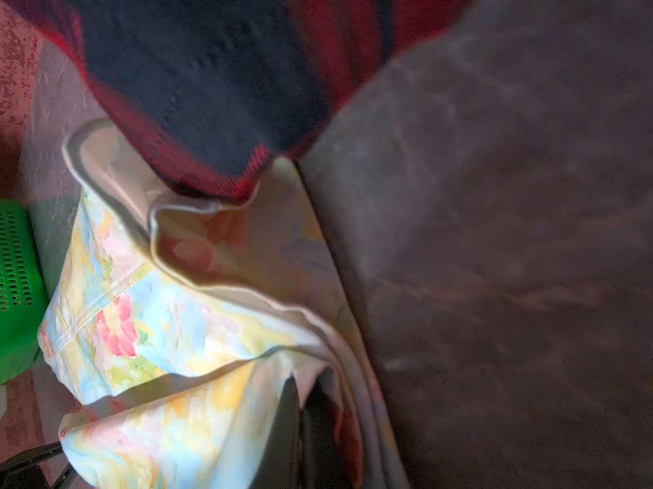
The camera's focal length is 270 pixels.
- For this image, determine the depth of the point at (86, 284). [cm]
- 17.2cm.
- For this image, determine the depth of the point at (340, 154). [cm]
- 8.4cm.
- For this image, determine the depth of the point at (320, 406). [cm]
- 7.9cm.
